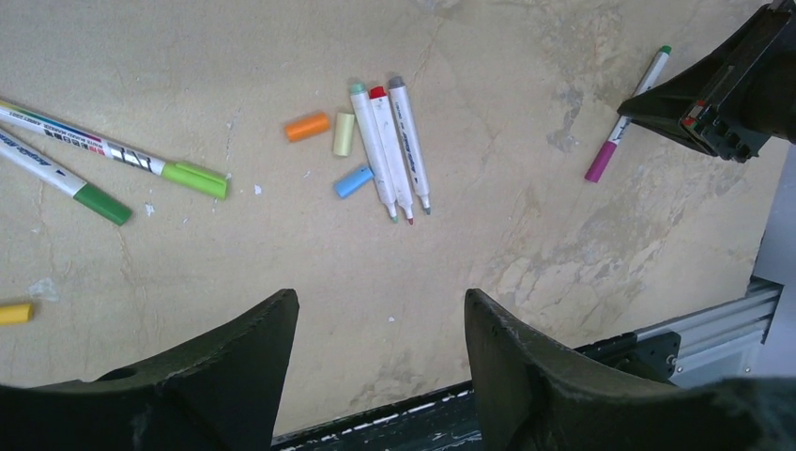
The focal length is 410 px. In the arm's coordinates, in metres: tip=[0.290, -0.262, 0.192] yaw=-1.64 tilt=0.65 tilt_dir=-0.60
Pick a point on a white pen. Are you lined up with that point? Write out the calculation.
White pen: at (399, 94)
Where the gripper would land if lowered vertically: (309, 197)
Offset right in the image ≈ 0.067 m
Offset up in the image ≈ 0.075 m
Image right, in the arm's axes = (cos(yaw), sin(yaw)) = (cos(-1.64), sin(-1.64)) = (-0.069, -0.998)
Image up, in the arm's axes = (-sin(yaw), cos(yaw)) = (0.998, -0.069)
Move = offset right × image right + offset up × image up = 0.067 × (-0.069, -0.998) + 0.075 × (0.998, -0.069) = (0.070, -0.072) m
New position = tip + move = (0.290, -0.262) + (0.070, -0.072) = (0.360, -0.334) m
Distance to move = √(0.070² + (-0.072)²) = 0.100 m
Lined up (within 0.02 m)? 0.100 ≥ 0.02, so no
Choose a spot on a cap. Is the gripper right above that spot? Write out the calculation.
Cap: at (89, 196)
Where the gripper would land if lowered vertically: (309, 197)
Offset right in the image ≈ -0.136 m
Offset up in the image ≈ 0.012 m
Image right, in the arm's axes = (cos(yaw), sin(yaw)) = (cos(-1.64), sin(-1.64)) = (-0.069, -0.998)
Image up, in the arm's axes = (-sin(yaw), cos(yaw)) = (0.998, -0.069)
Move = offset right × image right + offset up × image up = -0.136 × (-0.069, -0.998) + 0.012 × (0.998, -0.069) = (0.021, 0.135) m
New position = tip + move = (0.290, -0.262) + (0.021, 0.135) = (0.311, -0.127) m
Distance to move = √(0.021² + 0.135²) = 0.137 m
Lined up (within 0.02 m)? 0.137 ≥ 0.02, so no
